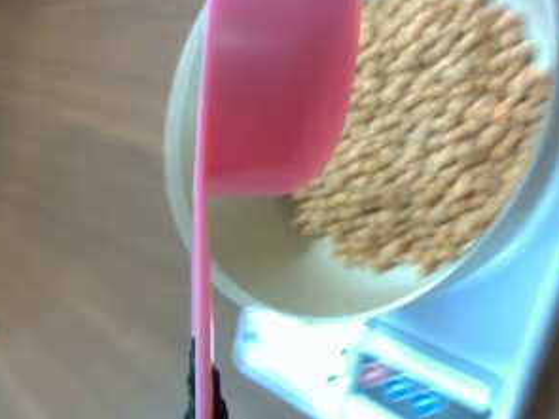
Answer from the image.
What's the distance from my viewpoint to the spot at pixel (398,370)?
288 mm
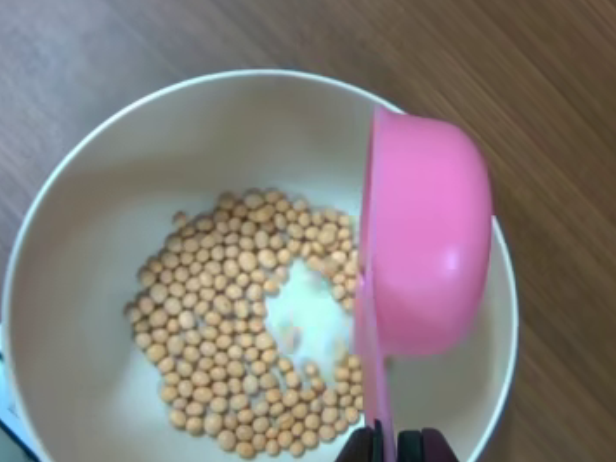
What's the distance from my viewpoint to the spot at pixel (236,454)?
231 mm
